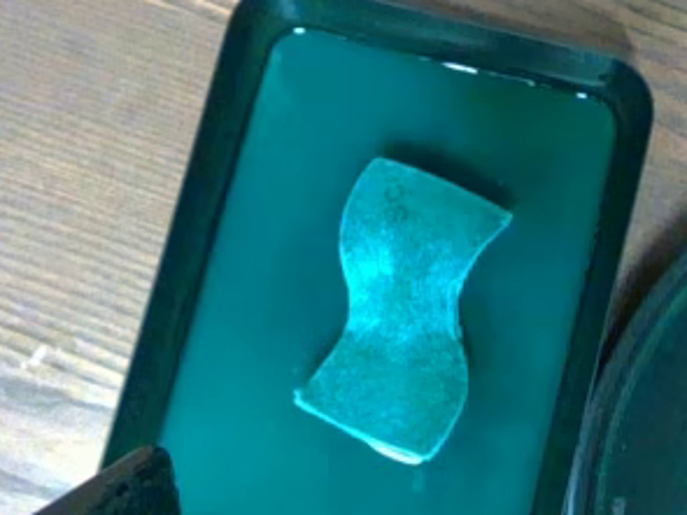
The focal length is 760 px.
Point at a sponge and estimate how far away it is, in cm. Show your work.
Position in the image: (399, 311)
Opposite edges: (368, 445), (437, 179)
Size in the image = √((437 − 368)² + (445 − 179)²) = 275 px
Physical size ≈ 11.5 cm
Distance = focal length × physical size ÷ size in the image = 760 × 11.5 ÷ 275 = 31.8 cm
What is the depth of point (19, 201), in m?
0.361
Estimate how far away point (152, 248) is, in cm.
35.8
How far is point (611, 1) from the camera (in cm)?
37.2
